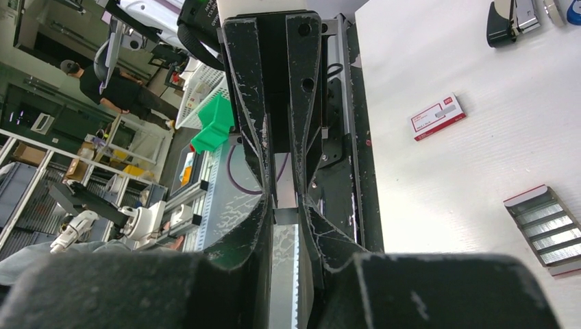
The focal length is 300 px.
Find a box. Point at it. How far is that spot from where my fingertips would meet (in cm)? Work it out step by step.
Where the fingertips would meet: at (285, 198), depth ≈ 15.0 cm
Box: at (442, 113), depth ≈ 39.0 cm
Ahead = object depth - fingertip depth = 39.0 - 15.0 = 24.0 cm
Right of the fingertips ≈ 20.5 cm
Down from the fingertips ≈ -8.6 cm
Distance = sqrt(ahead^2 + right^2 + down^2) = sqrt(24.0^2 + 20.5^2 + (-8.6)^2) = 32.7 cm
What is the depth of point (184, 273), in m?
0.033
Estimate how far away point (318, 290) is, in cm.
5.1
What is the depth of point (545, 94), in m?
0.320
